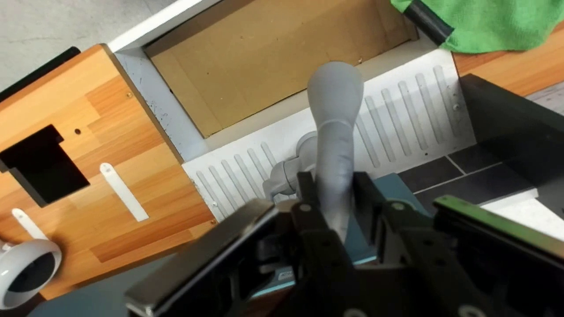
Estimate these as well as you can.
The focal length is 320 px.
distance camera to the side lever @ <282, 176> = 338 mm
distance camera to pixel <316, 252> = 93 mm
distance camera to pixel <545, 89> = 314 mm
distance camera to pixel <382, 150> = 371 mm
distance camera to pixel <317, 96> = 197 mm
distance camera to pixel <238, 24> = 414 mm
